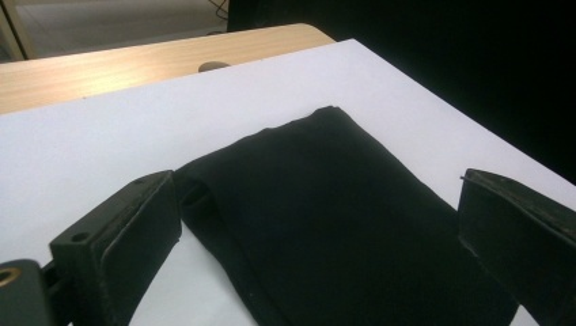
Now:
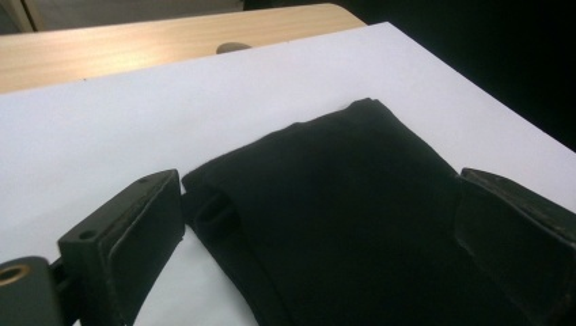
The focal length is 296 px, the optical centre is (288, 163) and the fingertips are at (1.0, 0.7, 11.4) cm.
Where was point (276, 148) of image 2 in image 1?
[248, 149]
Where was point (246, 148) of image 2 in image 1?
[223, 150]
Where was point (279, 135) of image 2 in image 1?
[251, 138]
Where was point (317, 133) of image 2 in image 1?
[284, 136]
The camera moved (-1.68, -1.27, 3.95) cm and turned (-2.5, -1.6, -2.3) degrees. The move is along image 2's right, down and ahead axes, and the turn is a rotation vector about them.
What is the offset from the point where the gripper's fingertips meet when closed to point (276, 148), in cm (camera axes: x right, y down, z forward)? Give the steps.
In image 1: (248, 149)
Lens distortion: small
With the camera's turn undone = (248, 149) rotated by (2.5, 1.6, 2.3) degrees = (257, 135)
Parallax in x = 257 - 276 = -19 px
Pixels from centre = 257 - 288 = -31 px
Depth = (focal length * move right - pixels from centre * move ahead) / parallax = (296 * (-1.68) - (-31) * 3.95) / (-19) = (-497.28 - (-122.45)) / (-19) = -374.83 / (-19) = 19.7 cm
Right of the camera = (x - centre x) * depth / focal length = (276 - 288) * 19.7 / 296 = -0.8 cm
Down from the camera = (y - centre y) * depth / focal length = (148 - 163) * 19.7 / 296 = -1.0 cm
From the fingertips = (right, down, depth) - fingertips = (-0.8, -1.0, 19.7) - (1.0, 0.7, 11.4) = (-1.8, -1.7, 8.3) cm
Would closing now pinch that exact spot? no
